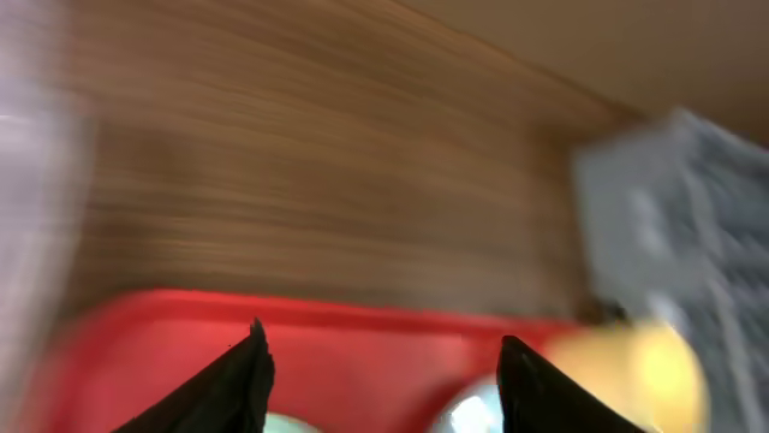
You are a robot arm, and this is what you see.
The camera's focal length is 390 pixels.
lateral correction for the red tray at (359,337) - left
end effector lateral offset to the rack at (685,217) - right by 25 centimeters
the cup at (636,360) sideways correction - right by 17 centimeters
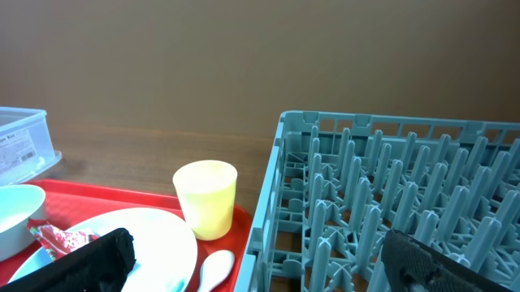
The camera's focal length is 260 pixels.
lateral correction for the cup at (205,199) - left
